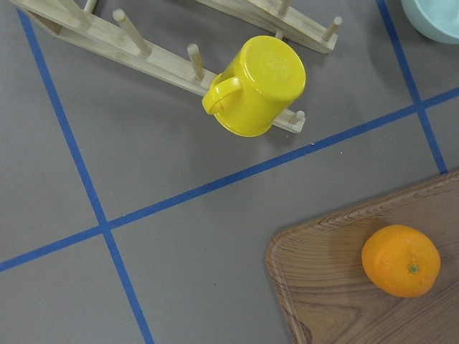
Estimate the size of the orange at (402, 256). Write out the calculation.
Actual span ≈ 7.0 cm
Opposite edges: (384, 290), (417, 231)
Span in the image = √((417 - 384)² + (290 - 231)²) = 68 px
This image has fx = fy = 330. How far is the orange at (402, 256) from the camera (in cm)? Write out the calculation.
Depth = focal length · actual span / span in the image = 330 · 7.0 / 68 = 34.0 cm
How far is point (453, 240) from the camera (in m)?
0.385
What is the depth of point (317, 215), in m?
0.395
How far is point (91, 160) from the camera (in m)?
0.389
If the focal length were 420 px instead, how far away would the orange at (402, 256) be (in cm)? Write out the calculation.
Depth = focal length · actual span / span in the image = 420 · 7.0 / 68 = 43.2 cm
